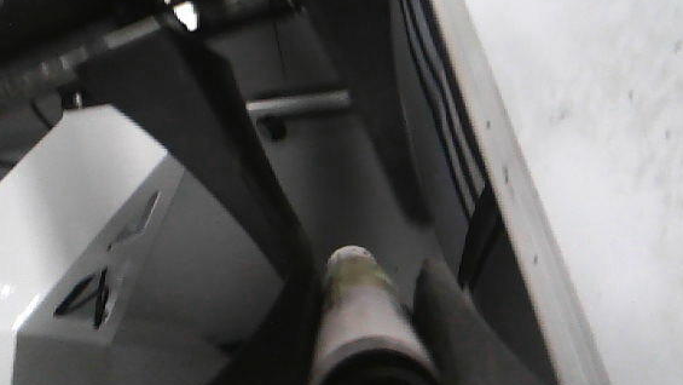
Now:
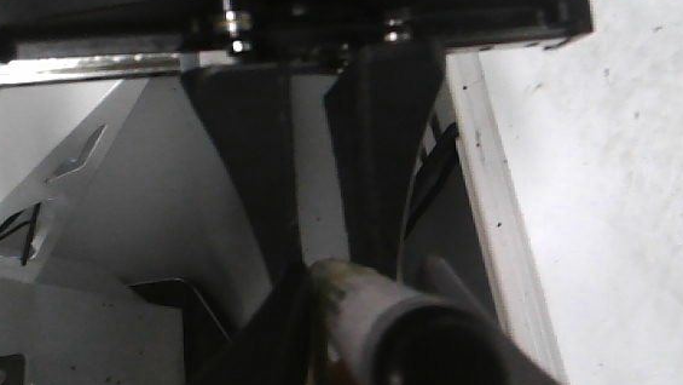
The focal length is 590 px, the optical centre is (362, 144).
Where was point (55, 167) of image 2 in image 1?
[116, 233]
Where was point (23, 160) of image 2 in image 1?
[86, 229]
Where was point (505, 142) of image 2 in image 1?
[537, 173]
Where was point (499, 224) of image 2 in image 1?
[536, 258]
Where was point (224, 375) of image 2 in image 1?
on the gripper
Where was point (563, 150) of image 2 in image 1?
[596, 177]
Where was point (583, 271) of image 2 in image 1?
[627, 303]
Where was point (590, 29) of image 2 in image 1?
moved
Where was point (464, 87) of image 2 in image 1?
[492, 122]
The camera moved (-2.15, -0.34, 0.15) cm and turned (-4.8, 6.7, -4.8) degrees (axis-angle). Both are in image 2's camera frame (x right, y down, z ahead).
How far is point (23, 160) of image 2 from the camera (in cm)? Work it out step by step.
Same point in image 1: (86, 229)
Lens distortion: small
Corrected for the turn = (86, 229) rotated by (4.8, -6.7, 4.8) degrees = (-6, 155)
Shift in x = -6 - 23 = -29 px
Pixels from centre = -6 - 362 = -368 px
Depth = (focal length * move right - pixels from centre * move ahead) / shift = (590 * (-2.15) - (-368) * 0.15) / (-29) = (-1268.5 - (-55.2)) / (-29) = -1213.3 / (-29) = 41.8 cm
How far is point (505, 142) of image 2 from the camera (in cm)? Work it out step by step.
Same point in image 1: (537, 173)
Lens distortion: small
Corrected for the turn = (537, 173) rotated by (4.8, -6.7, 4.8) degrees = (463, 135)
Shift in x = 463 - 505 = -42 px
Pixels from centre = 463 - 362 = 101 px
Depth = (focal length * move right - pixels from centre * move ahead) / shift = (590 * (-2.15) - 101 * 0.15) / (-42) = (-1268.5 - 15.15) / (-42) = -1283.65 / (-42) = 30.6 cm
